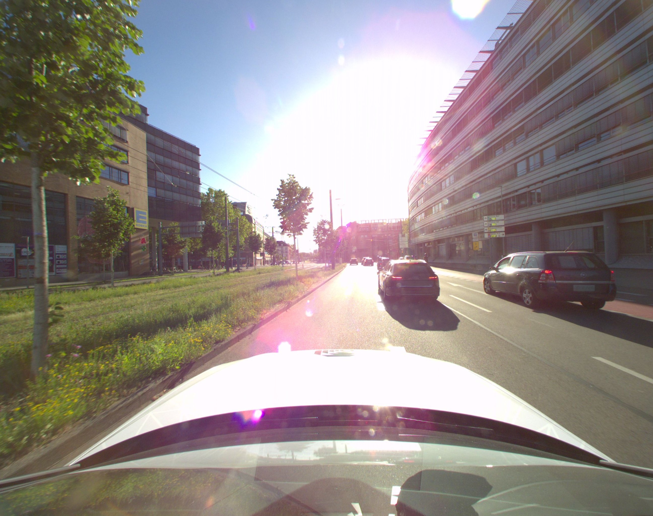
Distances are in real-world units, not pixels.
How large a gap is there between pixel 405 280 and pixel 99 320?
9522 millimetres

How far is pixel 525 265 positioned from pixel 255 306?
26.7 ft

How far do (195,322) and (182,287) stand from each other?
14.0 m

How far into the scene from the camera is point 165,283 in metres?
18.2

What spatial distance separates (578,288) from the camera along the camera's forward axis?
6152 millimetres

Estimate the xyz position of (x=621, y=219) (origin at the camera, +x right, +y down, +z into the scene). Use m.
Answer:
(20.18, -2.53, 17.00)

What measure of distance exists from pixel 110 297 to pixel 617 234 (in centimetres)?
3223

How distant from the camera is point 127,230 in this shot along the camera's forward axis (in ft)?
53.7

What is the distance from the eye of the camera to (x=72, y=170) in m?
2.88

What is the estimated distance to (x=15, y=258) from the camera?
2505 centimetres

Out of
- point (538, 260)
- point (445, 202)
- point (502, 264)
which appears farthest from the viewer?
point (445, 202)

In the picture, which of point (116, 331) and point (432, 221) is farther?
point (432, 221)

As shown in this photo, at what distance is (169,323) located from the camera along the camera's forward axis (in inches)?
232

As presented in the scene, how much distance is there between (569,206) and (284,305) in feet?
79.8

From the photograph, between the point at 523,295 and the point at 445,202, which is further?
the point at 445,202

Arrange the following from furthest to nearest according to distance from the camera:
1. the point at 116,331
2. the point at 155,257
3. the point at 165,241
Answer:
the point at 155,257
the point at 165,241
the point at 116,331

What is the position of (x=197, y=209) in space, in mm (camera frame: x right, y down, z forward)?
(-28643, -9946, 52359)

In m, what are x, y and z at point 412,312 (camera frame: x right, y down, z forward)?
(2.30, 1.57, 6.95)

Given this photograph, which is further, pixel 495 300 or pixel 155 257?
pixel 155 257

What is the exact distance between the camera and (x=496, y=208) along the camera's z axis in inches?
1098

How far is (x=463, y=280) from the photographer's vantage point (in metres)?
15.0

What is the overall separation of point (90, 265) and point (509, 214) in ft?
169

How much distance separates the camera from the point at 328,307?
7.71 m
